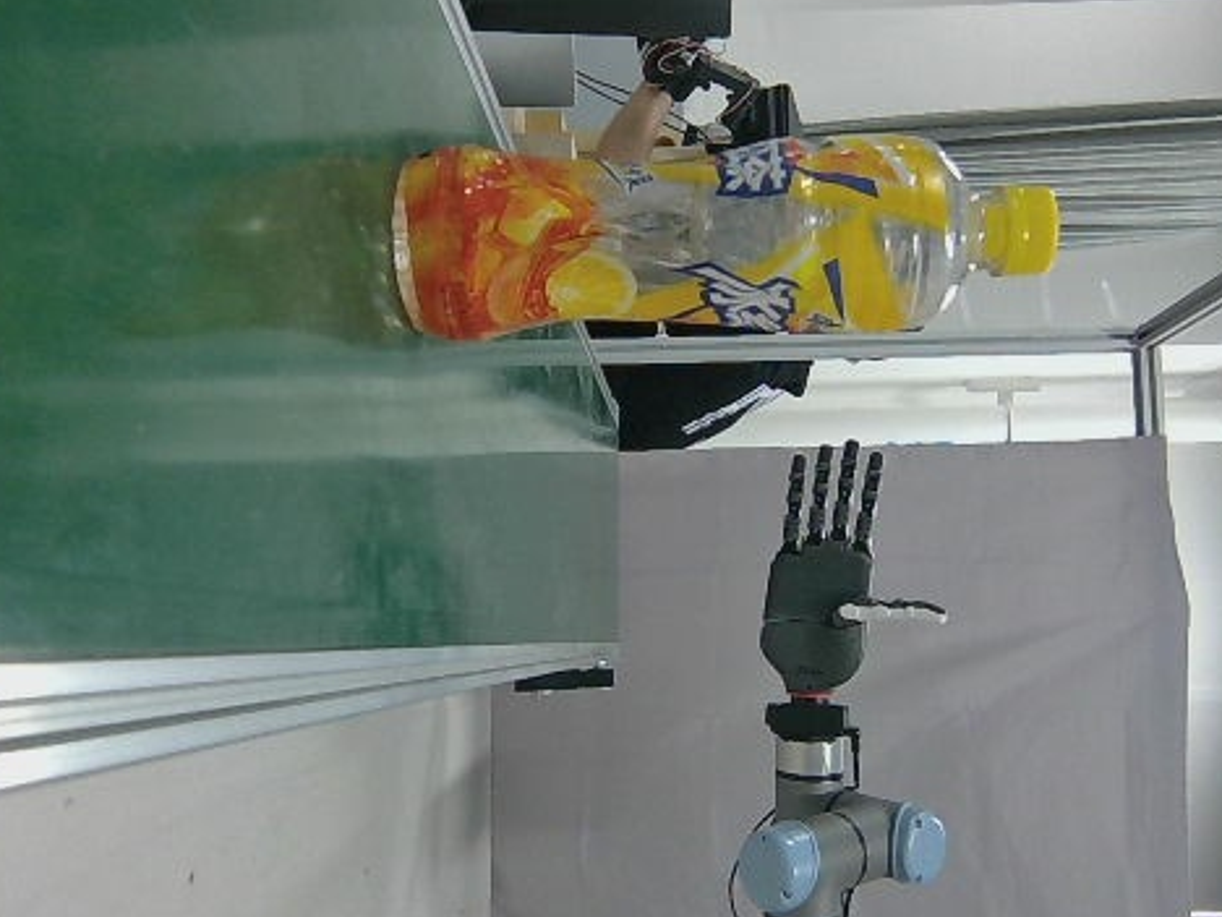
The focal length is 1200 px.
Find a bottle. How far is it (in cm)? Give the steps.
Pixel: (792, 233)
Opposite edges: (724, 152), (727, 324)
Span in the image = √((727 − 724)² + (324 − 152)²) = 172 px
True span ≈ 6.0 cm
Depth = focal length × true span / span in the image = 1200 × 6.0 / 172 = 41.9 cm
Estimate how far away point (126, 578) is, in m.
0.217
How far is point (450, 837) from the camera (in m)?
1.382
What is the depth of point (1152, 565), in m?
1.629
